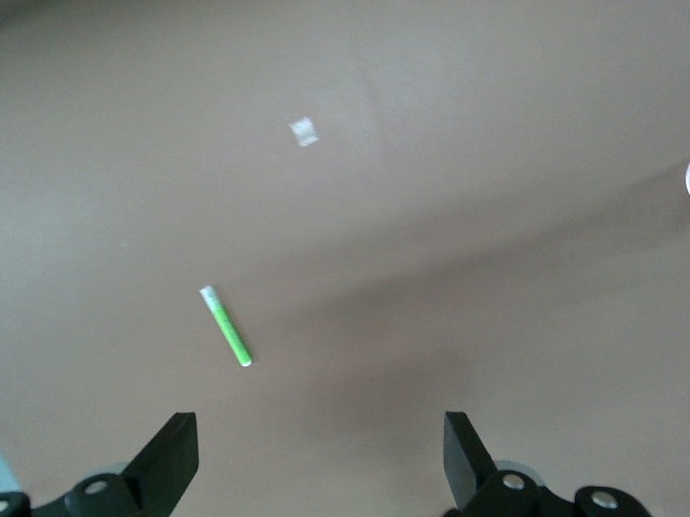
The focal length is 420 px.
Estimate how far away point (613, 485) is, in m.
0.630
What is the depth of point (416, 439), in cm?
63.9
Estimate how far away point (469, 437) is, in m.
0.127
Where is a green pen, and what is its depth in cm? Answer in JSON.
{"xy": [209, 295], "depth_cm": 60.4}
